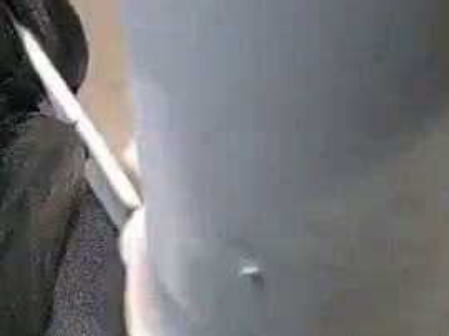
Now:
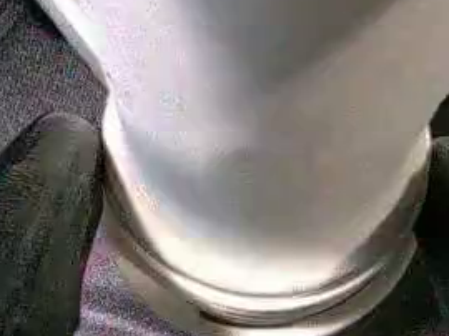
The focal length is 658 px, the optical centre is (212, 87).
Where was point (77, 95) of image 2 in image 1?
hidden
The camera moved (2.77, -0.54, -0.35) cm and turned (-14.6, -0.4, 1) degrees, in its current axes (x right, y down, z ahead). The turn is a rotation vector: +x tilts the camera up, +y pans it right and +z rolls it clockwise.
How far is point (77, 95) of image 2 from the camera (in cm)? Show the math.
In image 1: hidden, so can't triangulate
Depth by eye ≈ 18.5 cm
